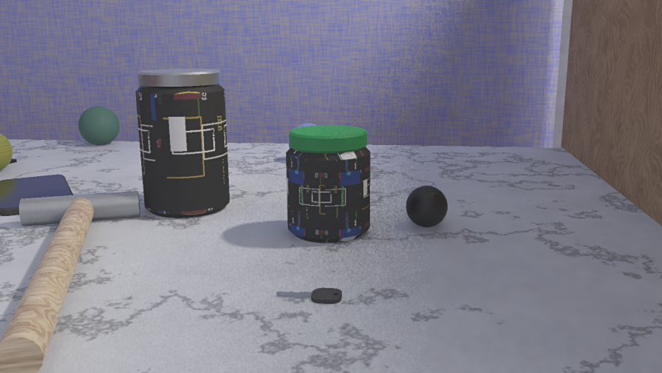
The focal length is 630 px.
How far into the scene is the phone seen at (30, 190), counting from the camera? about 0.724 meters
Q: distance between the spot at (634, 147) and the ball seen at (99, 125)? about 0.799 meters
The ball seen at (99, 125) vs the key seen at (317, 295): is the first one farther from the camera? yes
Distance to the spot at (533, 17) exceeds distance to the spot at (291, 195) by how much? about 0.575 meters
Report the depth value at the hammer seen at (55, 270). about 0.430 meters
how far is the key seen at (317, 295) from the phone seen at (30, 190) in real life about 0.449 meters
